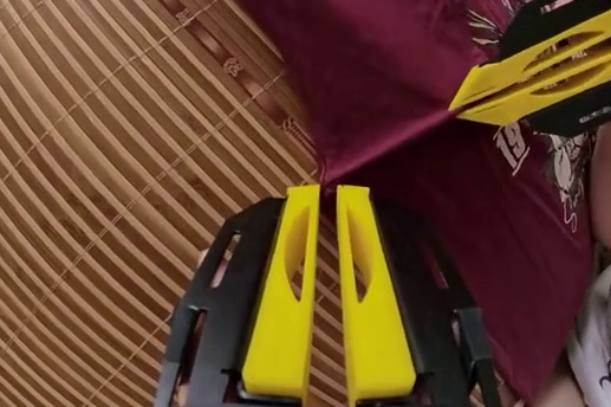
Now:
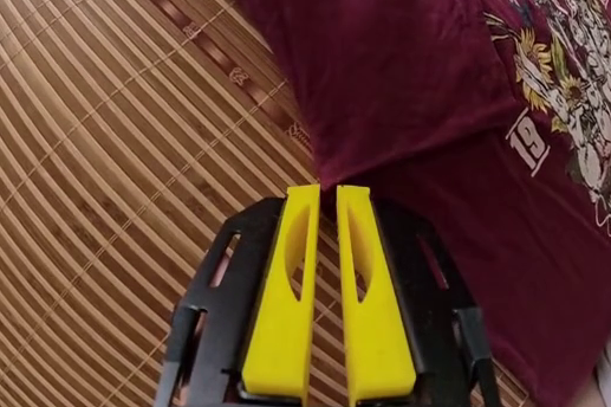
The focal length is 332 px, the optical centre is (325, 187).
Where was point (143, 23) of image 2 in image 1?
[134, 7]
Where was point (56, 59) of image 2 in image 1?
[42, 44]
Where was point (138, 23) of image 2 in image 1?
[130, 8]
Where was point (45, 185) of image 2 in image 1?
[32, 176]
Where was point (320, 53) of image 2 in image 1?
[316, 48]
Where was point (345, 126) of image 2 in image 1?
[338, 122]
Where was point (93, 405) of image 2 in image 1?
[84, 396]
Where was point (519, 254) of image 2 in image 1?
[497, 250]
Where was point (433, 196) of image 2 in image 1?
[418, 193]
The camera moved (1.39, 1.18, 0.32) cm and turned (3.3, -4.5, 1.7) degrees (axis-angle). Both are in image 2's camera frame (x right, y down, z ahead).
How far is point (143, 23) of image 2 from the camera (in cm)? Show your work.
Match in image 1: (134, 7)
Lens distortion: too large to triangulate
Depth ≈ 23.8 cm
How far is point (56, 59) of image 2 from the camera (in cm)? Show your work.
Match in image 1: (42, 44)
Lens distortion: too large to triangulate
Depth ≈ 21.3 cm
